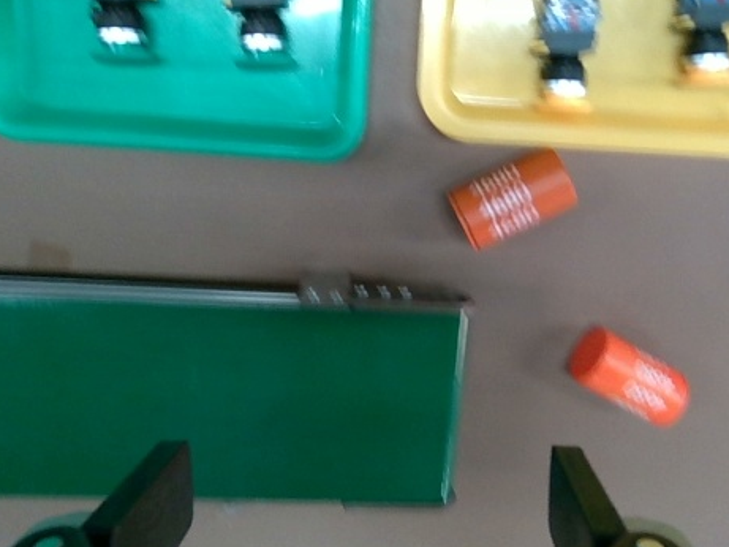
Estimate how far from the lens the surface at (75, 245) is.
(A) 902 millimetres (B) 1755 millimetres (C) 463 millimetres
C
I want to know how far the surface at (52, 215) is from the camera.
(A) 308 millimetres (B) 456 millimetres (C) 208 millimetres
B
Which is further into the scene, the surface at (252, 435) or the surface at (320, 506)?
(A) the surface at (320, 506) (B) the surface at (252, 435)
A
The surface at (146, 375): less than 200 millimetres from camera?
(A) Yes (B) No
B
